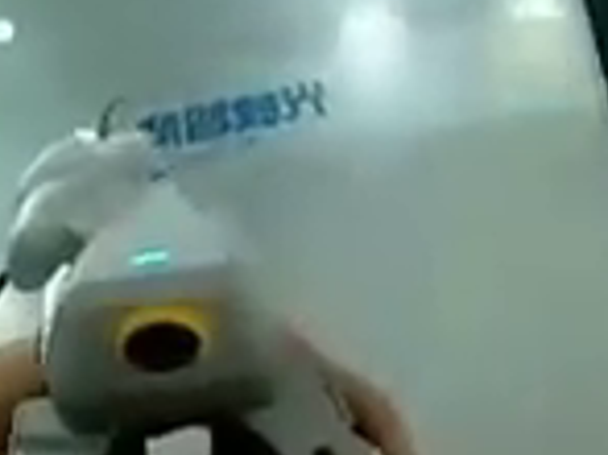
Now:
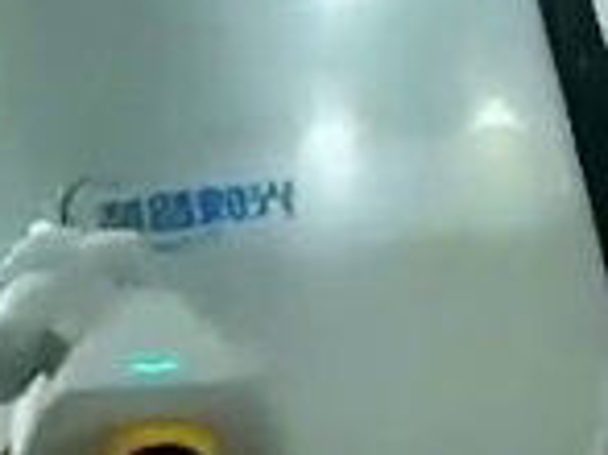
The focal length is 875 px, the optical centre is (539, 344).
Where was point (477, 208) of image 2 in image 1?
[499, 99]
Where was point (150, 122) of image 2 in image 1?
[180, 34]
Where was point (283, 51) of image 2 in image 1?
out of view
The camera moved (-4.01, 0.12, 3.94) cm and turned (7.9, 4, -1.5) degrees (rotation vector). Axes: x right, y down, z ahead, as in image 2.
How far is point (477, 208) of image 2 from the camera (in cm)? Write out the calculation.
In image 1: (499, 99)
Lens distortion: too large to triangulate
Estimated depth ≈ 88.9 cm
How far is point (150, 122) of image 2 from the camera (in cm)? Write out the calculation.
In image 1: (180, 34)
Lens distortion: too large to triangulate
Estimated depth ≈ 82.9 cm
